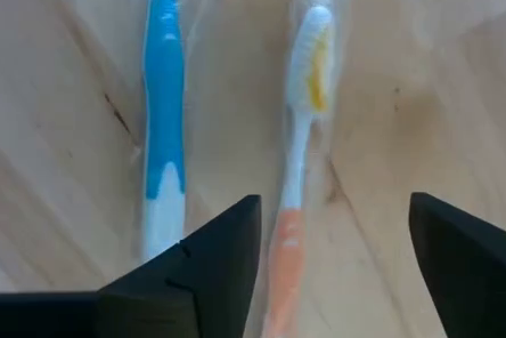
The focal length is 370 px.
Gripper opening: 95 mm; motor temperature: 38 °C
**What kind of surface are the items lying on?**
A light wooden surface

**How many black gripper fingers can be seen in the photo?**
Two black gripper fingers can be seen.

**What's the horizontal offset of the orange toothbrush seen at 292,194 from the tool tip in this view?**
Approximately 1.6 cm to the left.

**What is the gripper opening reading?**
The gripper opening reading is 95 mm.

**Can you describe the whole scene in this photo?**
A white and orange toothbrush in clear wrapping lies on a pale wooden surface, with a blue and white handled item in similar wrapping to its left. The black fingers of a gripper reach in from the bottom and right edges of the photo.

